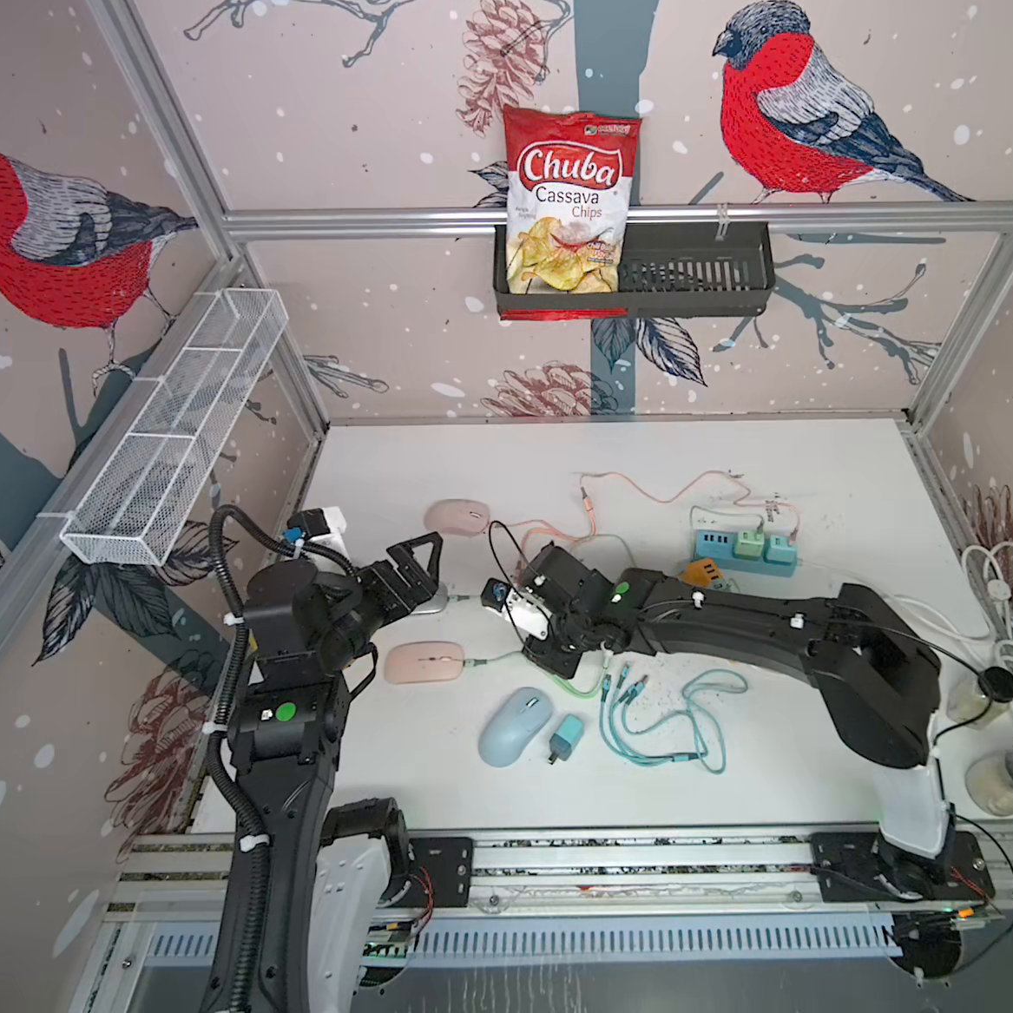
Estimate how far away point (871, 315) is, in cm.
110.9
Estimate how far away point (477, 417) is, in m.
1.272
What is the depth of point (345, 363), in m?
1.177
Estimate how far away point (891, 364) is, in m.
1.194
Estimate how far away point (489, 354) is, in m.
1.179
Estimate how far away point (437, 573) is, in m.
0.674
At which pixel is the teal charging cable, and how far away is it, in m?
(675, 739), 0.851 m
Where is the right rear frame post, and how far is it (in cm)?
(948, 355), 114.3 cm
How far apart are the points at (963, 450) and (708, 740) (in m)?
0.722
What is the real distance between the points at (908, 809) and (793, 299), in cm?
80.2
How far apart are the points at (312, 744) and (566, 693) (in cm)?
43.9
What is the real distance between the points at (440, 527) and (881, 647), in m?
0.727
